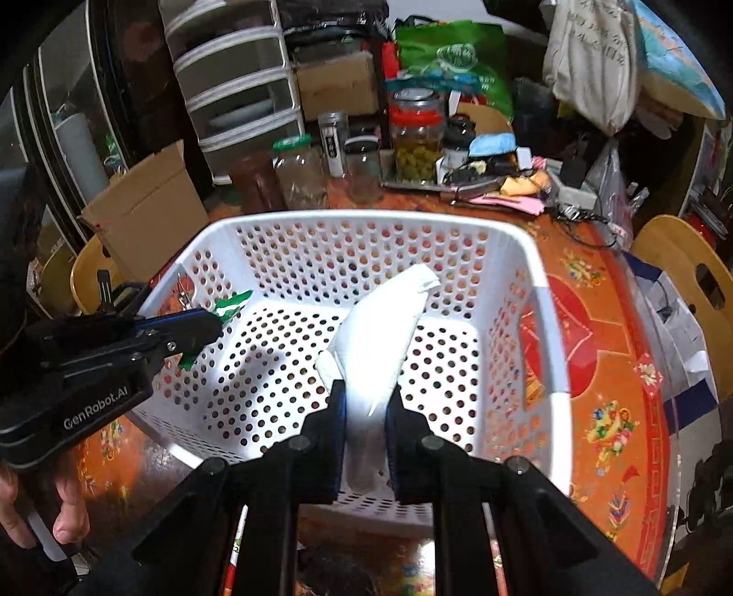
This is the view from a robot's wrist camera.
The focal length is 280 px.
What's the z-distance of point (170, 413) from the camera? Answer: 20.2 cm.
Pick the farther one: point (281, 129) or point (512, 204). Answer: Point (281, 129).
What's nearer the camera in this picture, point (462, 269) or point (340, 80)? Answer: Point (462, 269).
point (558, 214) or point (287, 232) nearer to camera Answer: Point (287, 232).
